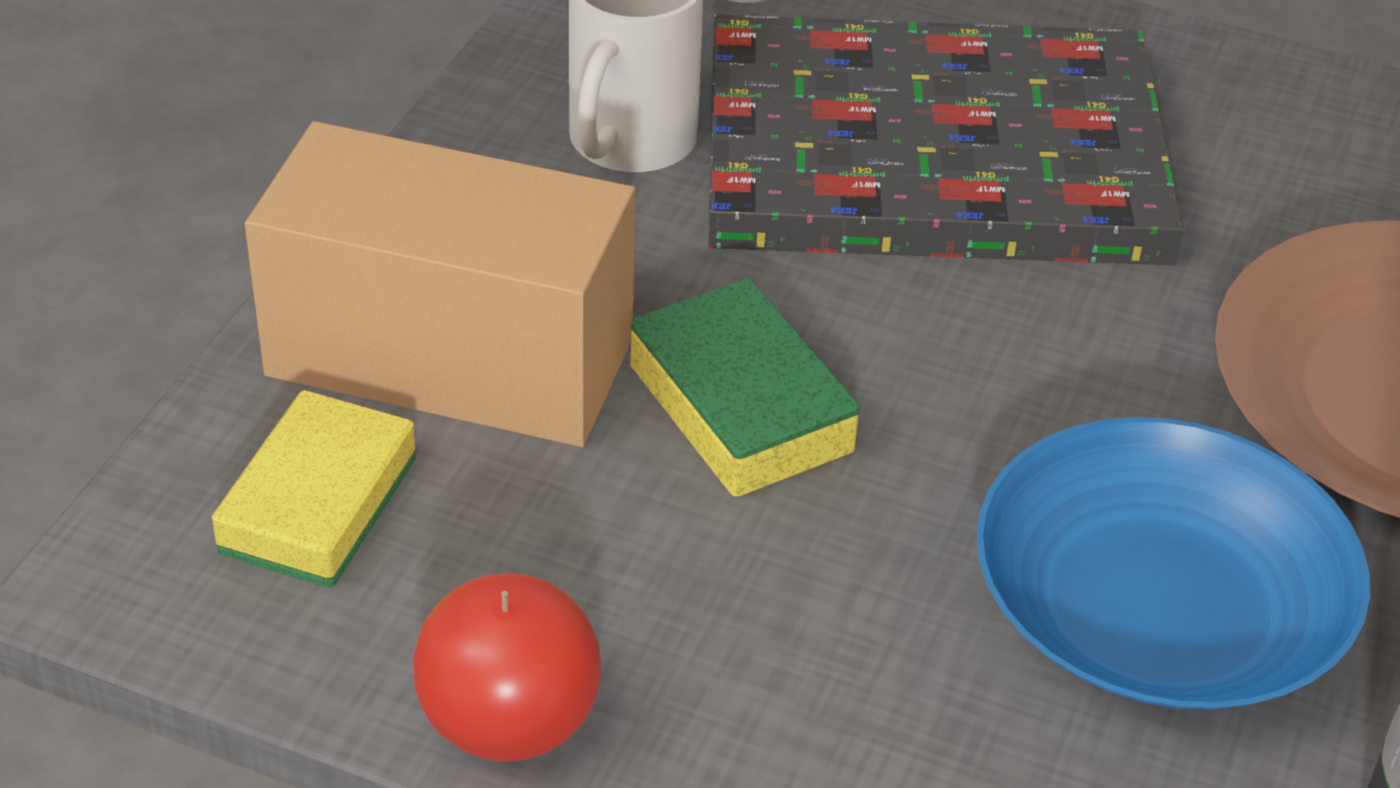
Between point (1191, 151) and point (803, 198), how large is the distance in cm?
23.9

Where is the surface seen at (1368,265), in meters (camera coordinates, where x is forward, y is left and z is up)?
(1.236, -0.350, 0.067)

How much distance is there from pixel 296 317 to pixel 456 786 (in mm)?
263

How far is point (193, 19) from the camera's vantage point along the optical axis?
8.385 ft

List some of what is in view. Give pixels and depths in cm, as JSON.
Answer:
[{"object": "box", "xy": [938, 141], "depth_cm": 128.2}]

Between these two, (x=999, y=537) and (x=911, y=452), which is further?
(x=911, y=452)

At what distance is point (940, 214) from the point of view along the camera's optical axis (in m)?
1.24

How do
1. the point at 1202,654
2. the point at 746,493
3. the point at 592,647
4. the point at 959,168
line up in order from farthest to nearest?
1. the point at 959,168
2. the point at 746,493
3. the point at 1202,654
4. the point at 592,647

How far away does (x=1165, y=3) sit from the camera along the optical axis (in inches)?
103.96

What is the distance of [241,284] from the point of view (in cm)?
224.6

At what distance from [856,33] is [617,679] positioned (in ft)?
1.56

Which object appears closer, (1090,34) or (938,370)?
(938,370)

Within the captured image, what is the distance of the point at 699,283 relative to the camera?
1.23 meters

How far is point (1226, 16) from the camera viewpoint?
2626mm

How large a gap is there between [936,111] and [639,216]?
177mm

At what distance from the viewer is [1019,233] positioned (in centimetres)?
123.8

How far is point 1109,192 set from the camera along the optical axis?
1254 mm

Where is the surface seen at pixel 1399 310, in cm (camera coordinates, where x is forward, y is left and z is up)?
(122.6, -36.4, 4.3)
